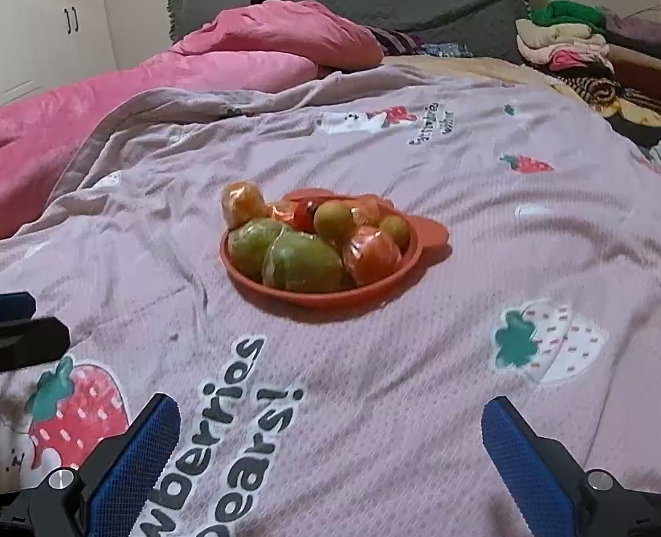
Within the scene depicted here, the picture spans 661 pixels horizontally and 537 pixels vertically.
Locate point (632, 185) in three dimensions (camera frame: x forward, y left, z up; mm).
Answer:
(343, -366, 110)

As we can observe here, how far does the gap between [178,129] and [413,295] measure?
461 mm

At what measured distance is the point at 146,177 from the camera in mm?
407

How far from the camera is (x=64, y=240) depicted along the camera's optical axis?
0.341 m

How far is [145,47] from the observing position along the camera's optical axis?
2173 millimetres

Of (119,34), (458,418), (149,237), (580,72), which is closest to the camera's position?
(458,418)

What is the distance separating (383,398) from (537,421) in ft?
0.257

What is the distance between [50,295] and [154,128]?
33.4cm

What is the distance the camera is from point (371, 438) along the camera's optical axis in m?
0.162

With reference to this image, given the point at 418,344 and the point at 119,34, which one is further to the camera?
the point at 119,34

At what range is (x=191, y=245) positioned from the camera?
1.011ft

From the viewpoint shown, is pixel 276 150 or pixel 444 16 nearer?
pixel 276 150

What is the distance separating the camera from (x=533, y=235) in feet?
0.867

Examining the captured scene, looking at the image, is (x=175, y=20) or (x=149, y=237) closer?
(x=149, y=237)

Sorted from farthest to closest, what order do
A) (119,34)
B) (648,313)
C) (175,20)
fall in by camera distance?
(119,34)
(175,20)
(648,313)

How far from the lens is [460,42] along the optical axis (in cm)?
166.5

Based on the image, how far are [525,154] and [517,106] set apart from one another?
0.989 feet

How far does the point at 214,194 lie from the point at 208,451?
26.6 cm

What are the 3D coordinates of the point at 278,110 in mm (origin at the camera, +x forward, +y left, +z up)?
(610, 89, 274)

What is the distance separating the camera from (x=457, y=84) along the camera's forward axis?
31.02 inches

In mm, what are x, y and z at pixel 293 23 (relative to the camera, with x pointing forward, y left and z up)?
(893, 102, 687)

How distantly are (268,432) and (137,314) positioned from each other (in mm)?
136

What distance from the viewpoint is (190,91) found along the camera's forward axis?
555 millimetres
